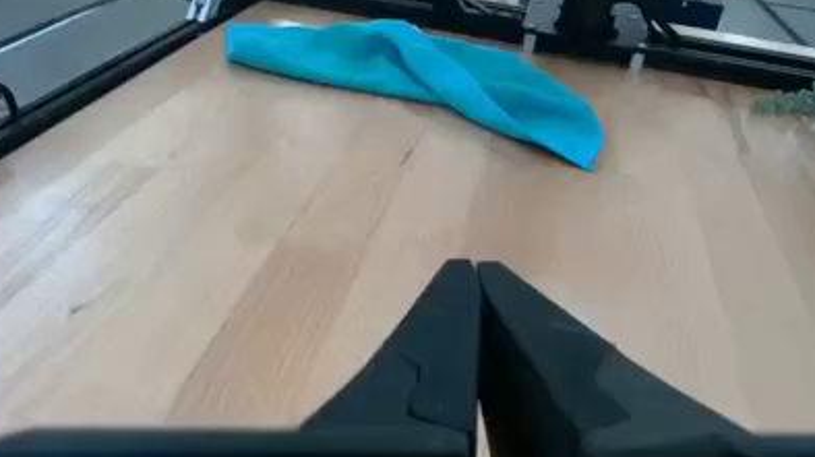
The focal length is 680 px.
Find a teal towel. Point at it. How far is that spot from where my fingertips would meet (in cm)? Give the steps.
Where the fingertips would meet: at (463, 308), depth ≈ 10.9 cm
Teal towel: at (373, 56), depth ≈ 55.2 cm
Ahead = object depth - fingertip depth = 55.2 - 10.9 = 44.3 cm
Right of the fingertips ≈ -3.1 cm
Down from the fingertips ≈ -13.0 cm
Distance = √(ahead² + right² + down²) = √(44.3² + (-3.1)² + (-13.0)²) = 46.3 cm
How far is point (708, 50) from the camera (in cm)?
69.6
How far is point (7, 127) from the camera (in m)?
0.414
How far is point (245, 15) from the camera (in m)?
0.685
